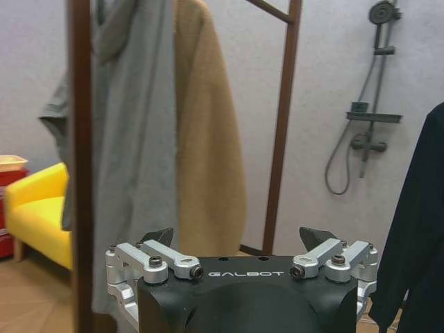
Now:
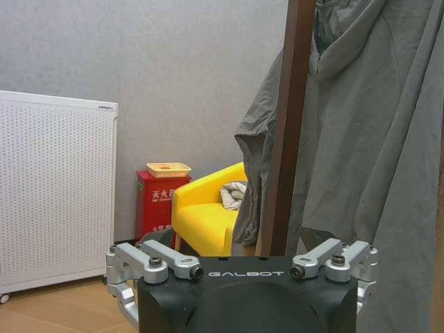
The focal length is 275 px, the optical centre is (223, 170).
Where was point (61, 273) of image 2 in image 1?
out of view
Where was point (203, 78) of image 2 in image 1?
hidden
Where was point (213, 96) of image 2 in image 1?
hidden
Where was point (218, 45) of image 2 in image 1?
hidden
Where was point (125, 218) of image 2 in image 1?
hidden
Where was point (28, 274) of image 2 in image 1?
out of view
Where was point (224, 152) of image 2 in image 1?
hidden
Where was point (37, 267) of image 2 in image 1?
out of view
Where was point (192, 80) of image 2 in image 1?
hidden
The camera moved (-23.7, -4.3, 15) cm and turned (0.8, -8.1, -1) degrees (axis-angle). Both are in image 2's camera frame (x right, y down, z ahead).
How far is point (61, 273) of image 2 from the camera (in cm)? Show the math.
In image 1: out of view, so can't triangulate
Estimated depth: about 155.0 cm
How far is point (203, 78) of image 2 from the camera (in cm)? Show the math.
In image 1: hidden, so can't triangulate
Estimated depth: about 210.5 cm
